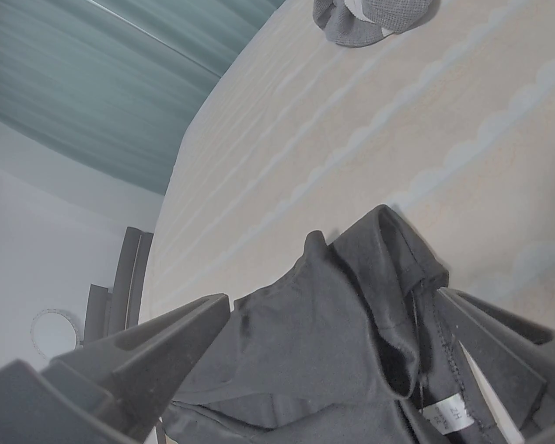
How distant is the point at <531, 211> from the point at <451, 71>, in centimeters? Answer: about 12.3 centimeters
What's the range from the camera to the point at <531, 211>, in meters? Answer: about 0.071 meters
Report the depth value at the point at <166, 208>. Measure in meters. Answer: about 0.946 meters
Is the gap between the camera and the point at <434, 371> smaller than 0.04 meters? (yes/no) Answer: no
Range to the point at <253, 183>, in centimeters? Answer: about 32.3 centimeters
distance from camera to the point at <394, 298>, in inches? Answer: about 4.6 inches
